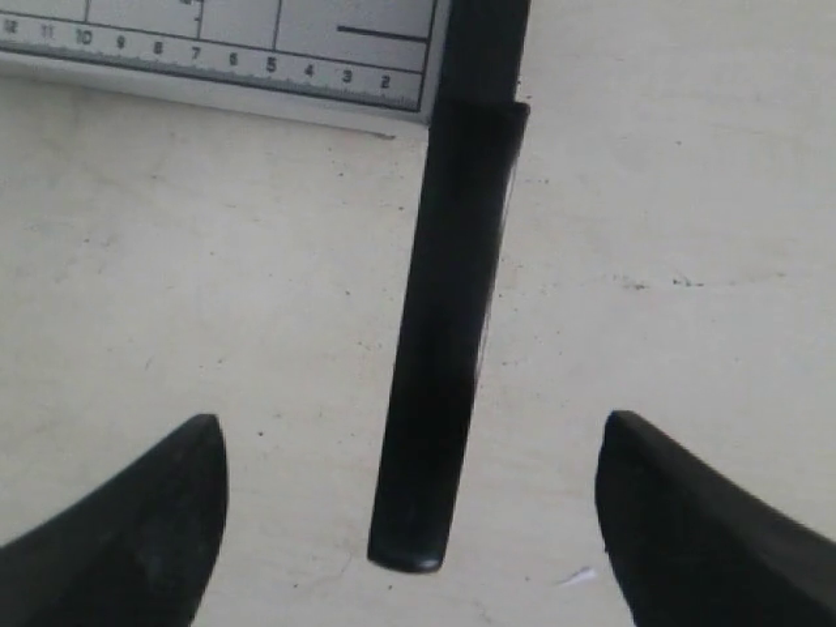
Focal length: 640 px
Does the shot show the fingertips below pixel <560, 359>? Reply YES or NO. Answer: YES
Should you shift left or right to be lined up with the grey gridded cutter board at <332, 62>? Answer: left
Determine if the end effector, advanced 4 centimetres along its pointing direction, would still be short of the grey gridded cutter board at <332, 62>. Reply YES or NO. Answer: YES
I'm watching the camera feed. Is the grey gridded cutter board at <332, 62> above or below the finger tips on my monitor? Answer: above
